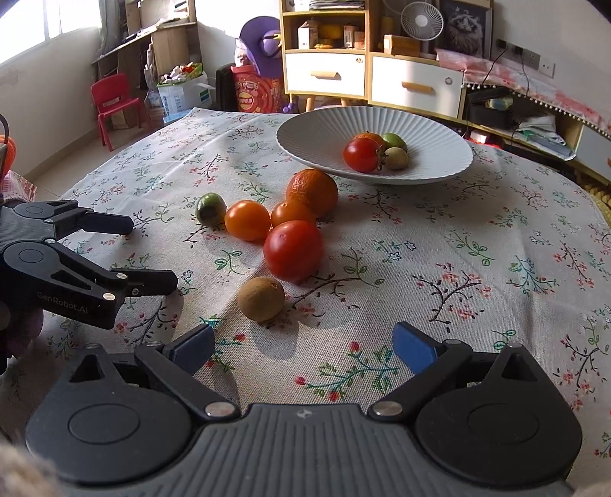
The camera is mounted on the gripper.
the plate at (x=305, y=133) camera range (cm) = 30.0
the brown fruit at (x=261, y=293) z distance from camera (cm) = 15.6
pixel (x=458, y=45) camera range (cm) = 82.4
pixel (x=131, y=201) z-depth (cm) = 27.9
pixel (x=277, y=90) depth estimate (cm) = 125.3
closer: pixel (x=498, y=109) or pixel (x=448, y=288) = pixel (x=448, y=288)
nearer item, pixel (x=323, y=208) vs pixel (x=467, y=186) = pixel (x=323, y=208)
